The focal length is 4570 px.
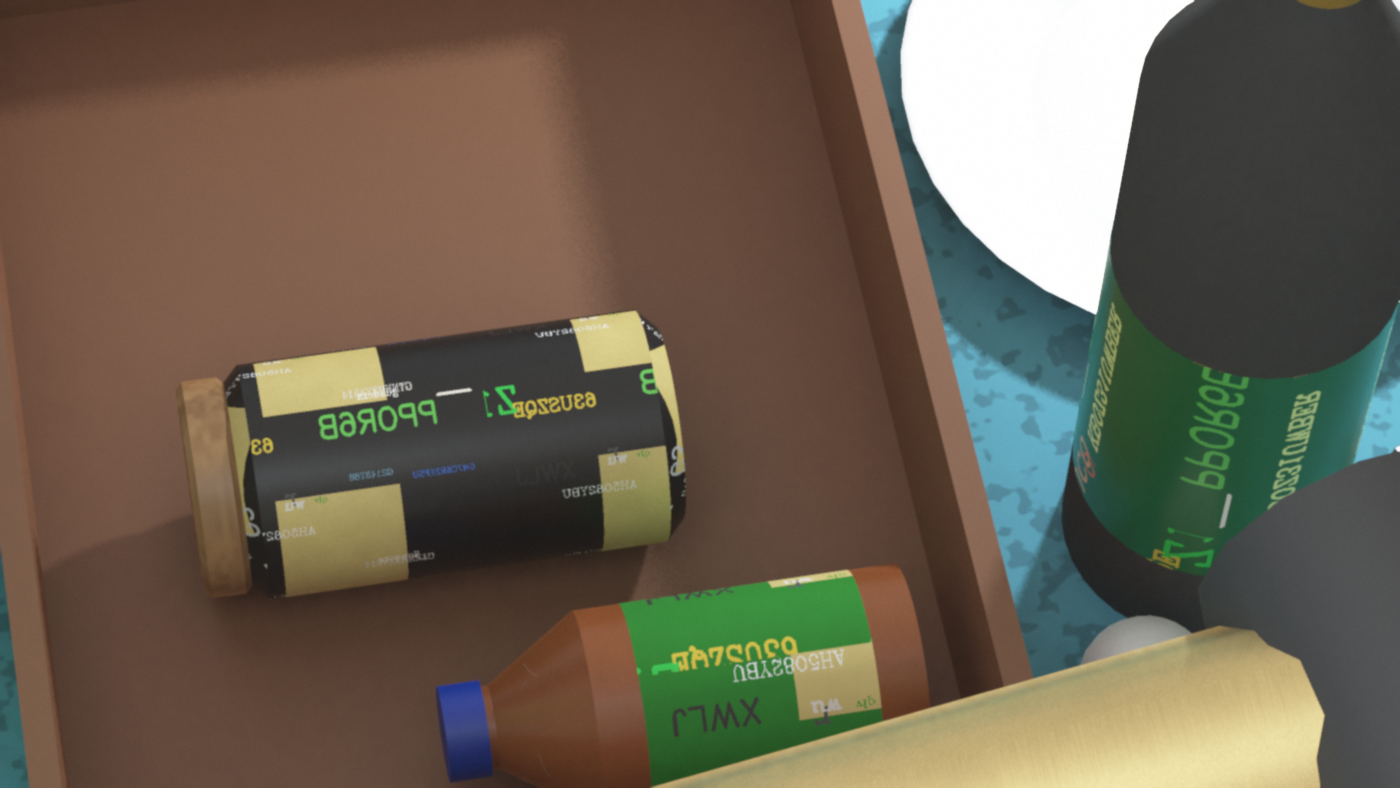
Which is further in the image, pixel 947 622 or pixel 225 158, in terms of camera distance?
pixel 225 158

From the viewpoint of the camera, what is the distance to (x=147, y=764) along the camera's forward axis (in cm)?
143.0

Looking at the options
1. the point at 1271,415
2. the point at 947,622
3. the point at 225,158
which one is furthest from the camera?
the point at 225,158

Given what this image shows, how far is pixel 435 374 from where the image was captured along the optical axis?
1.423m

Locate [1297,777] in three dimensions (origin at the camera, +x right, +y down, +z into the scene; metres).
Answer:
(0.125, 0.080, 0.956)

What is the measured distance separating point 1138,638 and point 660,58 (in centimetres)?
29.4

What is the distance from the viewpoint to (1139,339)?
4.441 ft

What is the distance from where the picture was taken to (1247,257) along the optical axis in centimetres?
128.8

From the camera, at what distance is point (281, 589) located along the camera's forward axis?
142.9cm

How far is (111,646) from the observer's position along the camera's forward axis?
1.453m

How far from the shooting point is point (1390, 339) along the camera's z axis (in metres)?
1.532

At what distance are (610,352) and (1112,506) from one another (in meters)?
0.164

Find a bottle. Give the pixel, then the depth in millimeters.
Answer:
(692,682), 1381 millimeters

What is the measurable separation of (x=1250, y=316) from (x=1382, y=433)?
8.46 inches

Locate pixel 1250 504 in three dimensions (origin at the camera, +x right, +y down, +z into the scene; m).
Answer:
(0.168, 0.034, 1.398)

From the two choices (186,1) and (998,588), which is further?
(186,1)

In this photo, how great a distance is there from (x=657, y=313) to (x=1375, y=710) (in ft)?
1.994

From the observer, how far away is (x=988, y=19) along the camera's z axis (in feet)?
5.203
